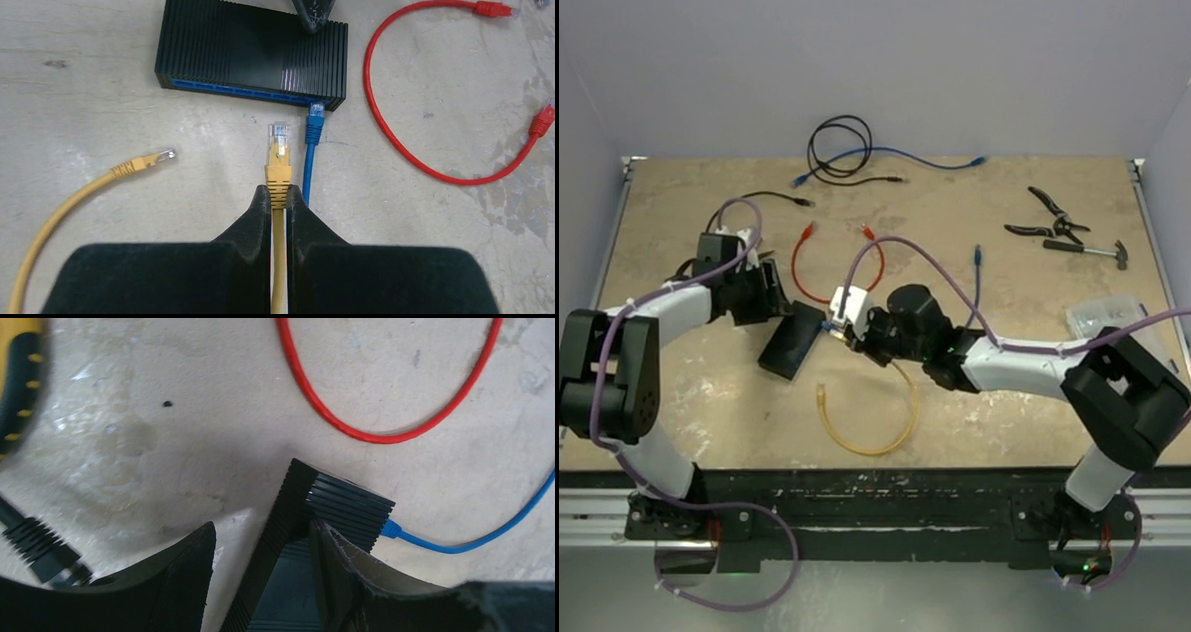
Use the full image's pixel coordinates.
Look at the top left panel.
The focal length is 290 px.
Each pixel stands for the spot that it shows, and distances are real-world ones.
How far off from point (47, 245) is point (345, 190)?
21.7 centimetres

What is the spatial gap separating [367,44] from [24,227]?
0.988 feet

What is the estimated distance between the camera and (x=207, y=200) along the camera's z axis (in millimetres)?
212

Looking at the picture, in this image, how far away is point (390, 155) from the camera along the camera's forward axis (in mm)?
246

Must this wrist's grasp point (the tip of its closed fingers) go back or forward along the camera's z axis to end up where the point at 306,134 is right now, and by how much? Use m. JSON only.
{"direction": "forward", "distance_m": 0.075}

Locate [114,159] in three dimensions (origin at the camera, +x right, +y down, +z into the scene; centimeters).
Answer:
(-12.2, -0.1, 20.5)

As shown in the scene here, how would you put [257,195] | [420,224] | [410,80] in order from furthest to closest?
1. [410,80]
2. [420,224]
3. [257,195]

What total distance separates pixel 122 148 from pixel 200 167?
0.058m

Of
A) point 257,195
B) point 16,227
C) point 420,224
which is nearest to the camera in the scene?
point 257,195

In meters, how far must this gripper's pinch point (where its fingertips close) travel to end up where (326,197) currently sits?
0.089

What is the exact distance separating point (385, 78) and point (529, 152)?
163mm

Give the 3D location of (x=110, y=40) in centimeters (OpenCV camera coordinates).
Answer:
(-13.4, -9.3, 21.8)

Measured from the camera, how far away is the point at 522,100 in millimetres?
283

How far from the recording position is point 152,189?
0.206m

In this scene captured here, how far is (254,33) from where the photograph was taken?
0.698ft

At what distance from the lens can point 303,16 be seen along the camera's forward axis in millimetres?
200

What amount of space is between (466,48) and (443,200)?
15.6 cm

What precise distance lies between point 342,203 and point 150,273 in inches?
8.28

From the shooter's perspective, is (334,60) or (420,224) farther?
(420,224)

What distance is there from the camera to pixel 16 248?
0.186 meters

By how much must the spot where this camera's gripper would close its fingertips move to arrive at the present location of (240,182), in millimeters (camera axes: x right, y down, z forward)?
(-31, -10, 71)

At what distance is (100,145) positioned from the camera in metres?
0.205

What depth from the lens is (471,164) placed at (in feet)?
0.852

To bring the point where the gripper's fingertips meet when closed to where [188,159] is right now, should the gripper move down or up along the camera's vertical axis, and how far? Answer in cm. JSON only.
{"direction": "up", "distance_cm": 2.7}

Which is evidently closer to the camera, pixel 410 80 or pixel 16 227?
pixel 16 227

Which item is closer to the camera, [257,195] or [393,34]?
[257,195]

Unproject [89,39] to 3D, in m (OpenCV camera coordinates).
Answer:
(-0.148, -0.093, 0.215)
